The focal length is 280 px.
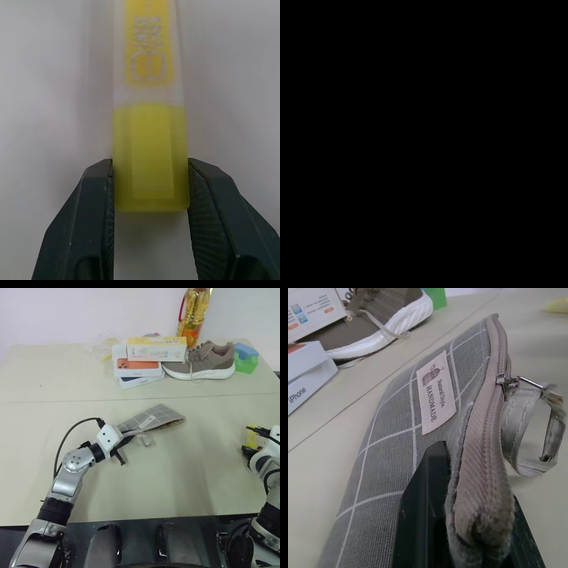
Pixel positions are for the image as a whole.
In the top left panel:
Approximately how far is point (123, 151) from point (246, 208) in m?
0.038

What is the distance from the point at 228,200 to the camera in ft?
0.225

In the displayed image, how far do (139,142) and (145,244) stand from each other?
34 millimetres

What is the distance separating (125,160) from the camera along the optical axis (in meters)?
0.086

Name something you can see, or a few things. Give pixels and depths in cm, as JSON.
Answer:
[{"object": "highlighter", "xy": [150, 115], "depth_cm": 8.9}]

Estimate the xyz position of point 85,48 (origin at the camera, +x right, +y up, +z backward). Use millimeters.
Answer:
(-22, 37, -114)

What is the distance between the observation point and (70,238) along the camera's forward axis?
61 mm

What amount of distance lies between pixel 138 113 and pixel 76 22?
5.4cm

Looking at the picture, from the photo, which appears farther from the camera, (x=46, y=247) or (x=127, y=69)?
(x=127, y=69)

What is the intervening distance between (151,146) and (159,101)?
0.015 meters

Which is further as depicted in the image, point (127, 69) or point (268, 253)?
point (127, 69)

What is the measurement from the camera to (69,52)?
0.113m

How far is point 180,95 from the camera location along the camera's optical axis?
0.302 ft

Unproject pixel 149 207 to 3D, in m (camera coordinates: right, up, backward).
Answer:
(0.003, -0.020, -0.084)

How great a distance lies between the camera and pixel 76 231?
62 mm

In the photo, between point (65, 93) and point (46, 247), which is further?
point (65, 93)

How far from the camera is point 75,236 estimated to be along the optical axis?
6.1cm

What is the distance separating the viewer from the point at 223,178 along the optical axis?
7.5 centimetres
